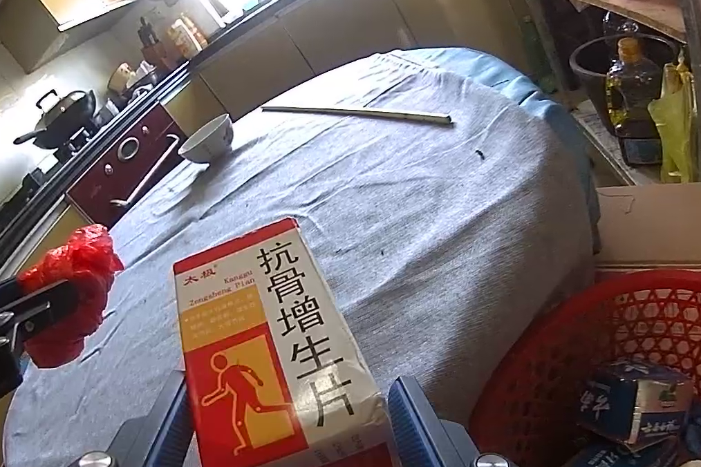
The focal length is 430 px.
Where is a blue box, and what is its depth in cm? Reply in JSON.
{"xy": [636, 403], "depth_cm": 18.1}
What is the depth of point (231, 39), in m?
1.54
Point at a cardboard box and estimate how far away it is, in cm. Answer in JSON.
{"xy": [290, 419], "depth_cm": 9.6}
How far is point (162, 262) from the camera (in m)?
0.56
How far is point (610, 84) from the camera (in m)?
0.59
